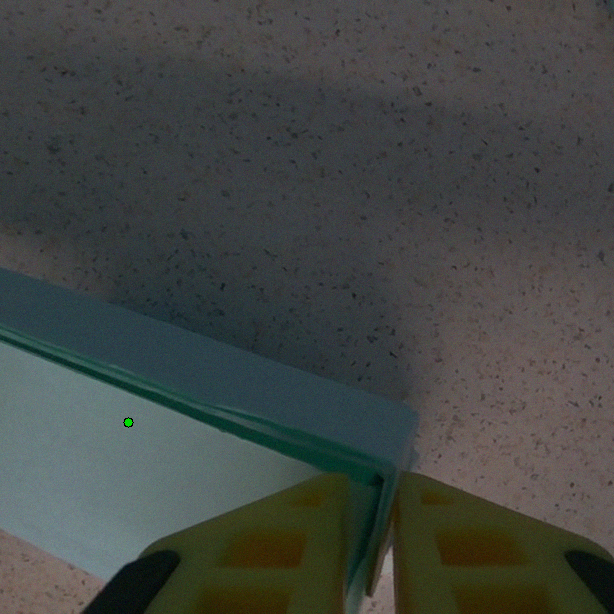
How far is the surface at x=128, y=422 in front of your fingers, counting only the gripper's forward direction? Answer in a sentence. That'd be 25 mm.
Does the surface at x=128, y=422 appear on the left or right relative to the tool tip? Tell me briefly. Left!
